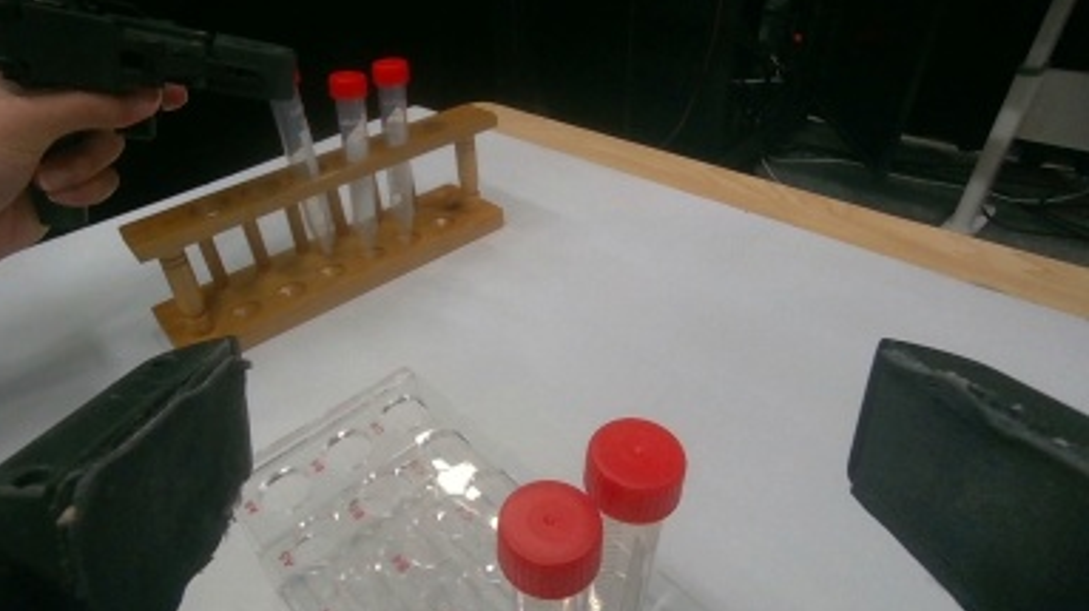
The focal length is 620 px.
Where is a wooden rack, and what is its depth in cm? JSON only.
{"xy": [257, 299], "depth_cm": 39.0}
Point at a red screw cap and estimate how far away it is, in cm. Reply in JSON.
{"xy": [345, 80], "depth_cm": 35.0}
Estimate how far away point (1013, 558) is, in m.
0.064
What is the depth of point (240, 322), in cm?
37.2
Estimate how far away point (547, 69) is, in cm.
165.3
